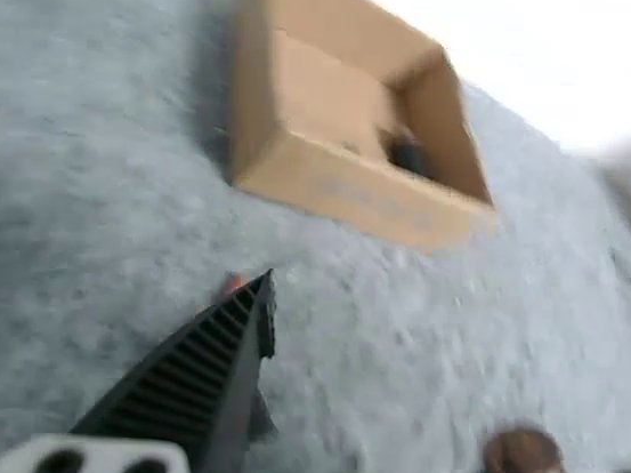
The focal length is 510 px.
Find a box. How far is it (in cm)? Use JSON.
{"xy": [339, 184], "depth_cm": 26.3}
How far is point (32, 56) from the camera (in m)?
0.238
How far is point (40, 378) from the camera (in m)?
0.175
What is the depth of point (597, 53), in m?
0.476
